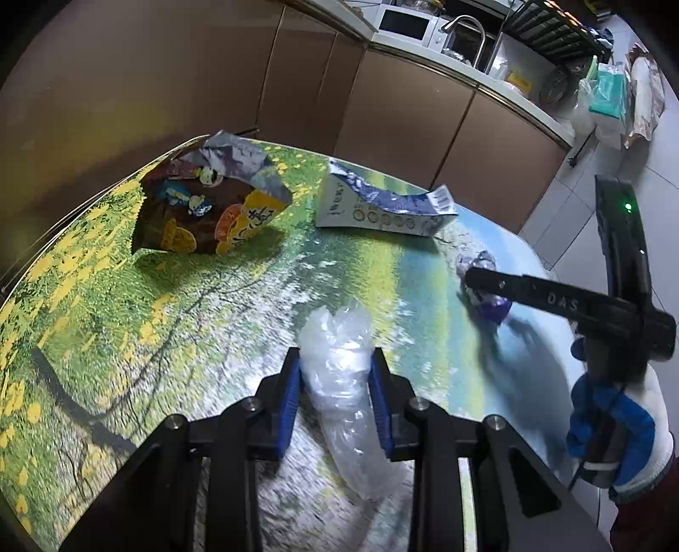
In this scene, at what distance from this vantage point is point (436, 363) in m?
0.157

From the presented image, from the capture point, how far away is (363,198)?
0.202 meters

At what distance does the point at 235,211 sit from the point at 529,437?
0.258 m

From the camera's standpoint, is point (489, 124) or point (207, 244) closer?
point (207, 244)

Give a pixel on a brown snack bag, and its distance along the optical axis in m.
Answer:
(208,204), 0.135 m

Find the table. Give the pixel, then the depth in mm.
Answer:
(211,306), 143 mm

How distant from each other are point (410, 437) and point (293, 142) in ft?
2.562

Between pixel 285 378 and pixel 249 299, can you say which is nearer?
pixel 285 378

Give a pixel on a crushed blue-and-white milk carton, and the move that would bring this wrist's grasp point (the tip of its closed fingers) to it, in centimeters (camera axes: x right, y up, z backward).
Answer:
(382, 208), offset (3.8, 9.9, -7.8)

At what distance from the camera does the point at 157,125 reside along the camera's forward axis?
0.826 feet

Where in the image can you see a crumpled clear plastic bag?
[339,382]

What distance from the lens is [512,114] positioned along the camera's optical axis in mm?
646

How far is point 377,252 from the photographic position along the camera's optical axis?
218 mm

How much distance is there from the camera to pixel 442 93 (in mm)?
717

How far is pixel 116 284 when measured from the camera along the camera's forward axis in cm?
13.0

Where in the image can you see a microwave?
[407, 23]

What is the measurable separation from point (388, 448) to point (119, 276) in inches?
7.38

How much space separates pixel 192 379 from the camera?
0.112 metres

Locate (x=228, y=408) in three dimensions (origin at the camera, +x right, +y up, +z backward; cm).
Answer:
(-3.4, -3.8, -7.0)

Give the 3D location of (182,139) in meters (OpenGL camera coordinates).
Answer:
(-0.246, 0.235, -0.315)

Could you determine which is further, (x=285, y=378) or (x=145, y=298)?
(x=145, y=298)

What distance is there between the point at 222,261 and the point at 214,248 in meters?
0.011

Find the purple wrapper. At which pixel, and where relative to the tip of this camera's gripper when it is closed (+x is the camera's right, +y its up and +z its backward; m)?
(494, 306), offset (0.132, 0.018, -0.057)
